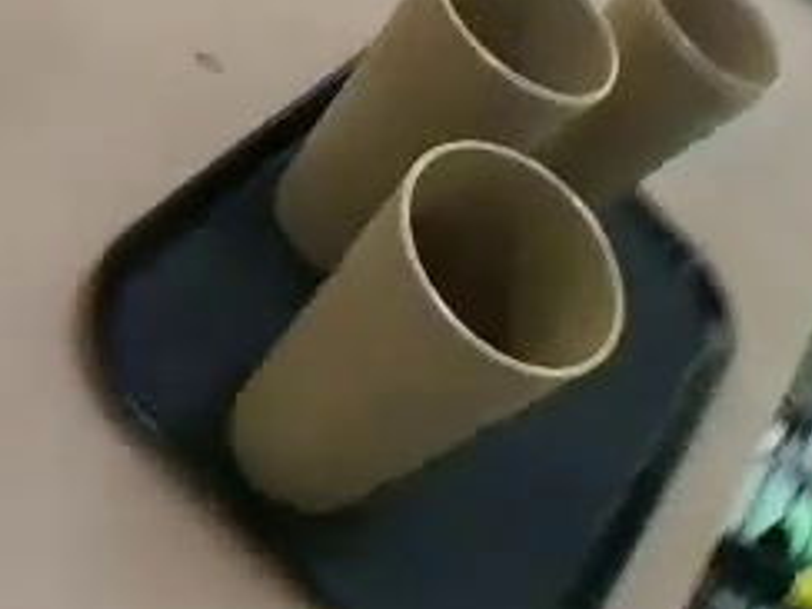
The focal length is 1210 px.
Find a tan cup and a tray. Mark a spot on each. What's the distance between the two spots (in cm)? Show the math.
Tan cup: pixel (417, 327), depth: about 35.2 cm
Tray: pixel (470, 574), depth: about 52.1 cm
Difference in the image plane: about 9.8 cm
Depth difference = 52.1 - 35.2 = 16.9 cm
Distance = sqrt(difference in the image plane^2 + depth difference^2) = sqrt(9.8^2 + 16.9^2) = 19.5 cm
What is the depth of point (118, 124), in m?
0.509
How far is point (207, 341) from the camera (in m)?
0.479
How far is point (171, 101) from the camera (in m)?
0.533
